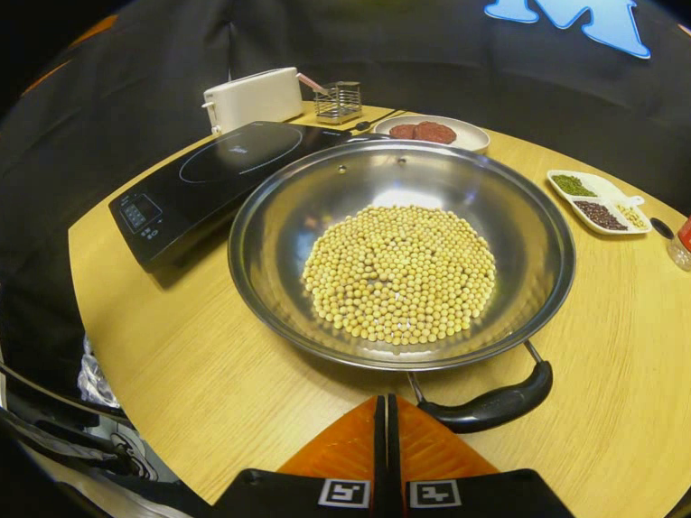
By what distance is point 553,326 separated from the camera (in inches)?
7.83

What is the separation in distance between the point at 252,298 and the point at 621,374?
1.010 feet

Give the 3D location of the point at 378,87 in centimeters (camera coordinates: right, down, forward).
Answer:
(6.7, -53.3, 65.8)

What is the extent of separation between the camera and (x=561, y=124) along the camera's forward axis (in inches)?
16.80

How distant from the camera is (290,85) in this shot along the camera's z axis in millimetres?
557

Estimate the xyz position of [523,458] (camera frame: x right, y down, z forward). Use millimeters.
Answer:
(116, 155, 124)

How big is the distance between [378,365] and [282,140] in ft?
1.302

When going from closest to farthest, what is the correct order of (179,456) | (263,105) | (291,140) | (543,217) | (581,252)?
(179,456) → (543,217) → (581,252) → (291,140) → (263,105)

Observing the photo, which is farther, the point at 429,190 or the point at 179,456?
the point at 429,190

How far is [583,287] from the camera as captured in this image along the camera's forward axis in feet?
0.730

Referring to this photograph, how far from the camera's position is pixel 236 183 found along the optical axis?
319 mm

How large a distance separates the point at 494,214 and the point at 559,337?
14.6 cm

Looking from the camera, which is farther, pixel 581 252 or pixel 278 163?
pixel 278 163

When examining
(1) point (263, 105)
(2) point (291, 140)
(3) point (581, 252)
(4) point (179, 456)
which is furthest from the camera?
(1) point (263, 105)

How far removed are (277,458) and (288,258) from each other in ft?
0.600

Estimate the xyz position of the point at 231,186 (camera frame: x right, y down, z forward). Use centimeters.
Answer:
(-13.6, -9.7, 31.5)

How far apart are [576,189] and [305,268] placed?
417 millimetres

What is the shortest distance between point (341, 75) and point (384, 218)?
2.286ft

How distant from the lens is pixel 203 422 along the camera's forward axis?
169mm

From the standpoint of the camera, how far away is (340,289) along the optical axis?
239 mm

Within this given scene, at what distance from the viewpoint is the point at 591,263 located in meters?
0.243

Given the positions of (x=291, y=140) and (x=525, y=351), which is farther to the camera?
(x=291, y=140)

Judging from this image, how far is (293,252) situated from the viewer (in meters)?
0.259
